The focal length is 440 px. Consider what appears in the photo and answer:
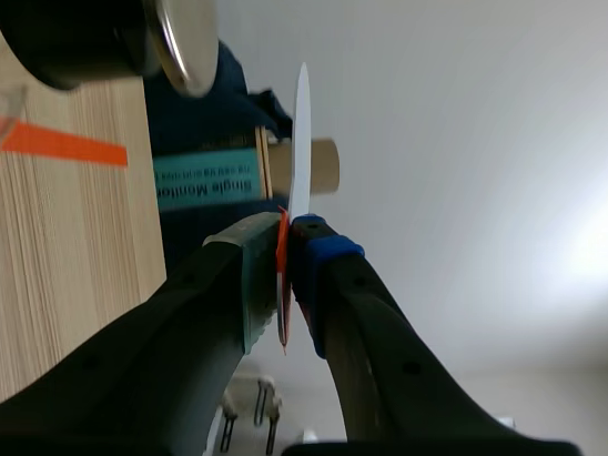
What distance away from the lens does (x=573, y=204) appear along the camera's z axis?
1.34 metres

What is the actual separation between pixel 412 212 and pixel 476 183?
21.5 centimetres

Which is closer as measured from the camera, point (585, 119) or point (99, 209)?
point (99, 209)

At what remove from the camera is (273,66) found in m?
1.00

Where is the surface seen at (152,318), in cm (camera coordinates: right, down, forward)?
(-2.5, 1.5, 7.5)

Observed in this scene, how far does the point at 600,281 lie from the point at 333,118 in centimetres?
135.7

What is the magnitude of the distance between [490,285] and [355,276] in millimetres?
1777

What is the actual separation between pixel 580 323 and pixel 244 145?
2.03m

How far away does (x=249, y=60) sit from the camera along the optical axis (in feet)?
3.24

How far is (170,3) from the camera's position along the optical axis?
9.4 cm

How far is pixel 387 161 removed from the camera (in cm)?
121.0

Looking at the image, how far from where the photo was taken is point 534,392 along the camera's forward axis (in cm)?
235.2

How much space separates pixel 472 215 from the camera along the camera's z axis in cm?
138.3

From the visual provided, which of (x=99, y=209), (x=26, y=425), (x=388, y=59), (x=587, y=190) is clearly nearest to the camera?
(x=26, y=425)

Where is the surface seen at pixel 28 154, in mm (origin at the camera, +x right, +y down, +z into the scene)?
(-173, -46, 279)

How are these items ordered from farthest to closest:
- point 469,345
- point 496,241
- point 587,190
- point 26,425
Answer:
point 469,345
point 496,241
point 587,190
point 26,425

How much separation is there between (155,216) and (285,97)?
2.203 feet

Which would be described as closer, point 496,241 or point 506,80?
point 506,80

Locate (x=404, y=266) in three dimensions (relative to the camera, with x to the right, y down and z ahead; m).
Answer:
(0.372, 0.143, 1.595)

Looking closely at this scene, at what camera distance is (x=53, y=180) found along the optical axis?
30.2cm

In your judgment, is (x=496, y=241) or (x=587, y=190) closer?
(x=587, y=190)

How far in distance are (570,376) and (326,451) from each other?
288.0 centimetres

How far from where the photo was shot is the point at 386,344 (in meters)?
0.07
